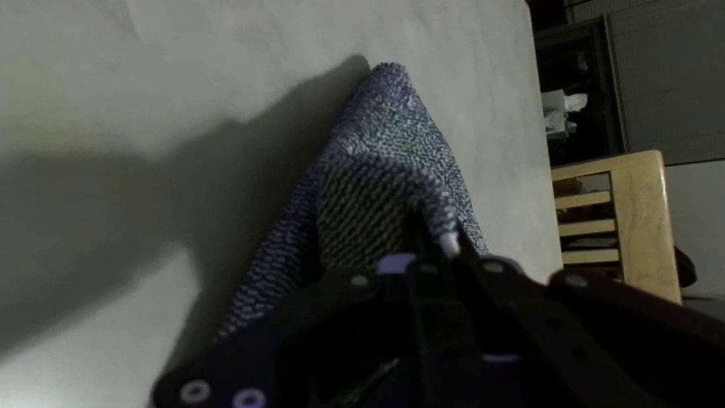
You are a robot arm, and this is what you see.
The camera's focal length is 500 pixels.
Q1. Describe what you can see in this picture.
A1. A dark gripper reaches in from the bottom edge towards a textured blue-grey cloth lying on a pale, mottled surface, with shadows falling to the left. On the right, past the edge of the surface, there is a light wooden chair with slats. Behind it is a dark area with something white and crumpled, perhaps tissue.

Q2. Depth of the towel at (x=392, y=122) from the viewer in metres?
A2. 0.239m

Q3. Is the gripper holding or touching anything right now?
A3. Yes, it seems to be gripping or touching a speckled blue-grey cloth.

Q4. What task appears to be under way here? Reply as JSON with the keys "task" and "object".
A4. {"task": "handling a cloth, possibly folding or picking it up", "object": "blue-grey textured cloth"}

